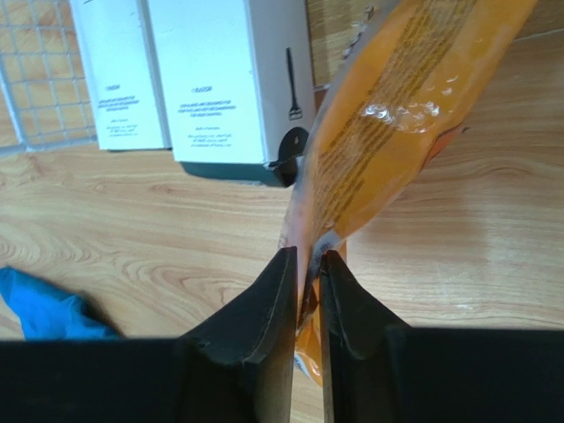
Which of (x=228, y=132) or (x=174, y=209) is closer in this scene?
(x=228, y=132)

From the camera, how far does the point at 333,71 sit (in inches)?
7.14

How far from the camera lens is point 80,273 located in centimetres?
42.4

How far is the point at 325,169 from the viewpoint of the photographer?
0.417 feet

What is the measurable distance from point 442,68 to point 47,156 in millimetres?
372

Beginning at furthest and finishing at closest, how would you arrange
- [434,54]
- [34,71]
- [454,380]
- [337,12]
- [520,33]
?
[34,71]
[337,12]
[520,33]
[434,54]
[454,380]

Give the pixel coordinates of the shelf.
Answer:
(7, 67)

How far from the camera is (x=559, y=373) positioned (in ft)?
0.102

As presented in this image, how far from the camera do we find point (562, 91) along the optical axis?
14.3 centimetres

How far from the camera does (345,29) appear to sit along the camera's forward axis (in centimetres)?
17.3

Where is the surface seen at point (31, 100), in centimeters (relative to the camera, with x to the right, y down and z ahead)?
(-21.0, -9.3, 37.9)

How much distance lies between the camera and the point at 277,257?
0.126 metres

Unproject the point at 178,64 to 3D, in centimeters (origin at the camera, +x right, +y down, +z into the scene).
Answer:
(-4.3, -6.1, 18.4)

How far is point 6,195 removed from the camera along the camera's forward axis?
48.1 cm

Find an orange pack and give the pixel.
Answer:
(399, 88)

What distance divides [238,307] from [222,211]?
18.2cm

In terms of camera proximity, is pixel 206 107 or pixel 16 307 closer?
pixel 206 107

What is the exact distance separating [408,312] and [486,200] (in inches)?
2.69

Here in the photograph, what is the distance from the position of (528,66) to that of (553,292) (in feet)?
0.280
